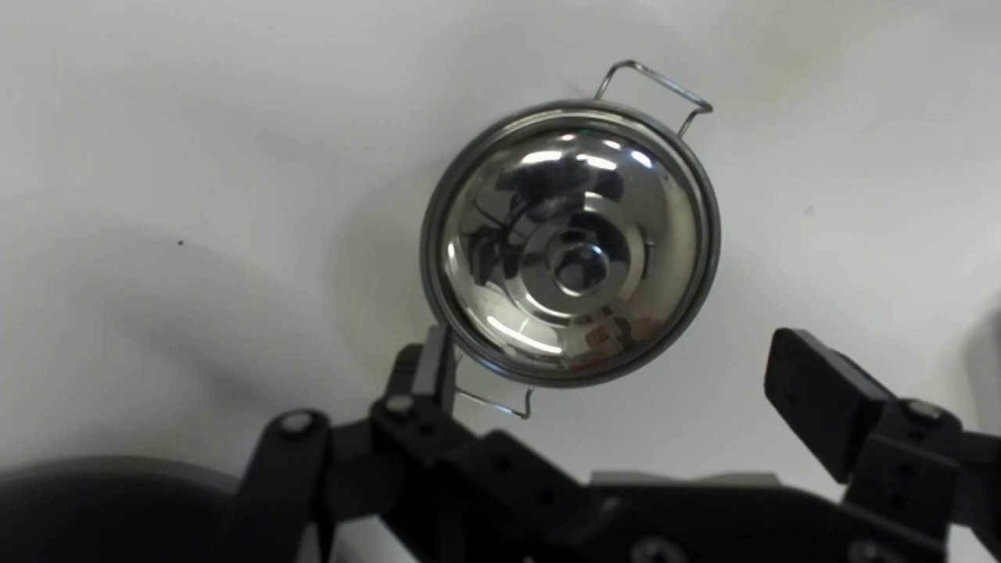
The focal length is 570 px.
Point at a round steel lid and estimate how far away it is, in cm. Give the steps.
Pixel: (572, 235)
Endpoints: (485, 131), (656, 354)
Size in pixels = sqrt((656 - 485)**2 + (354 - 131)**2) = 281 px
True size ~ 9.4 cm
Distance = focal length * true size / size in pixels = 570 * 9.4 / 281 = 19.1 cm
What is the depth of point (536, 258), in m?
0.189
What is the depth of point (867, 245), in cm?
23.9
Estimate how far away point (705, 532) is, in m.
0.086
